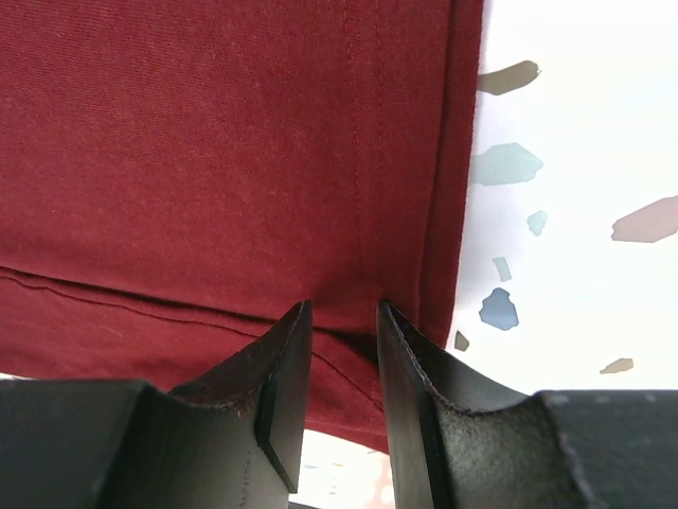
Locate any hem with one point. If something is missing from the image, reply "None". (445, 212)
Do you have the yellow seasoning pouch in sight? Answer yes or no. No
